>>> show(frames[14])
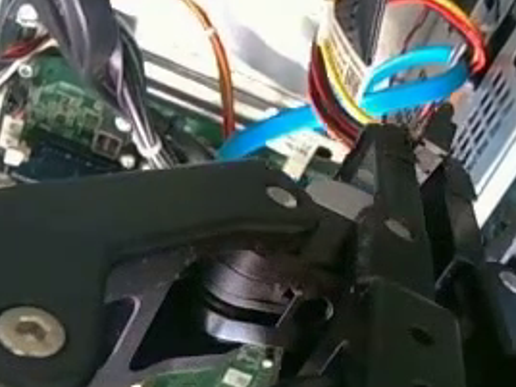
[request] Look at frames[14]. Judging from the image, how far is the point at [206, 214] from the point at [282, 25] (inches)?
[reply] Approximately 9.0 inches.
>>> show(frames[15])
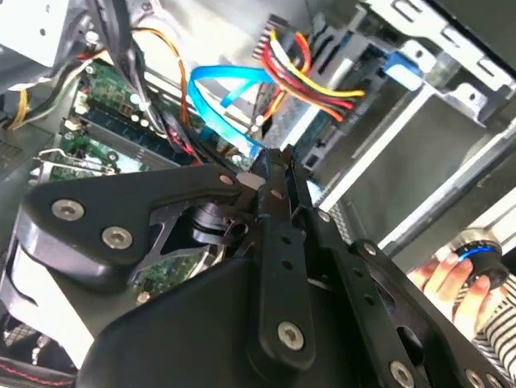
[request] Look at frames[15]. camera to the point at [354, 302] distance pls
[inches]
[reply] Approximately 3.2 inches.
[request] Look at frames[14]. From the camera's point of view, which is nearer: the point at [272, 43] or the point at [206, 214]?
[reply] The point at [206, 214].
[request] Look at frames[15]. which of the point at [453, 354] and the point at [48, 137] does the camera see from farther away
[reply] The point at [48, 137].
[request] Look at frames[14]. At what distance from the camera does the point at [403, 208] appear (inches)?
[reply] Approximately 5.0 inches.
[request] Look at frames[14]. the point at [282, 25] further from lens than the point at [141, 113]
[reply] Yep.
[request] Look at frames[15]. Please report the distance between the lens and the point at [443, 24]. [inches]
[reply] Approximately 5.0 inches.
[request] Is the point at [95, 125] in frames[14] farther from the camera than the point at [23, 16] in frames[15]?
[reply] Yep.
